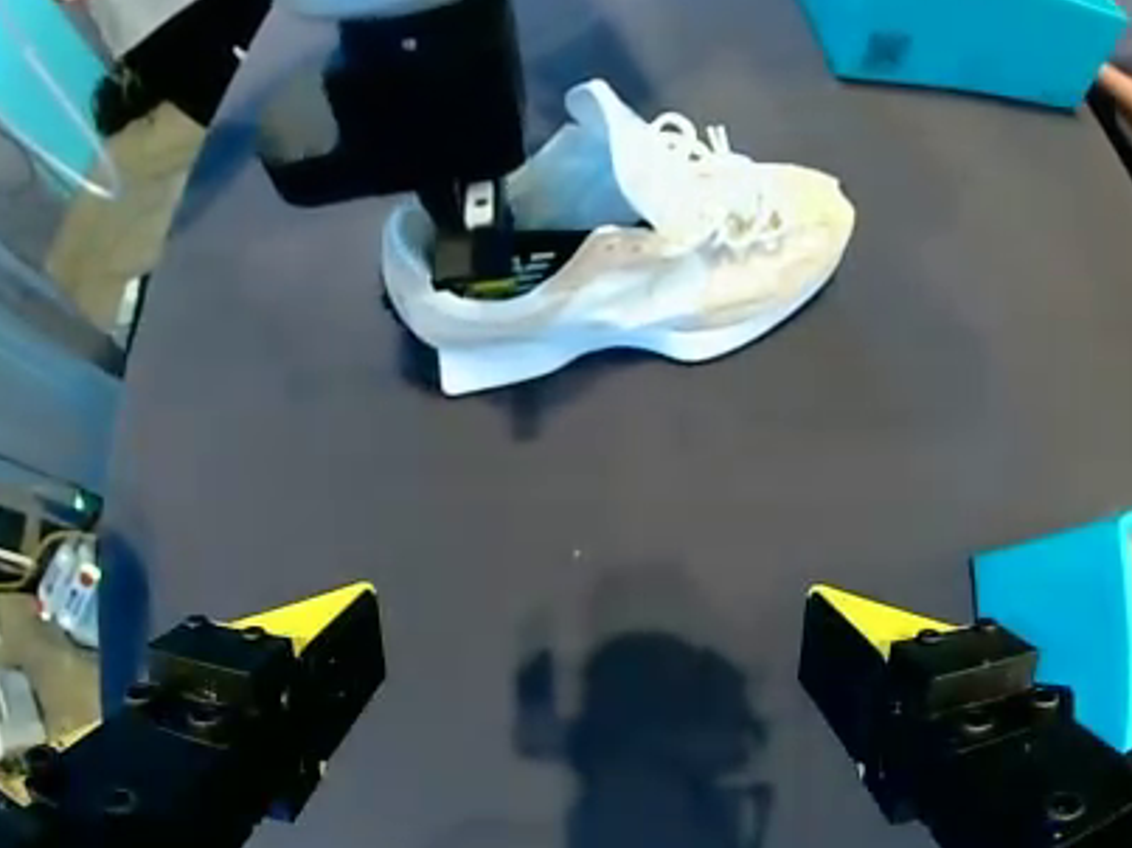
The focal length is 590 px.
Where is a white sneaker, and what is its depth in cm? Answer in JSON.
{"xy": [681, 279], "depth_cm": 31.2}
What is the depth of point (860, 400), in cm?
34.6
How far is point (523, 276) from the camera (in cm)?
32.9
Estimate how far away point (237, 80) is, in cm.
53.7
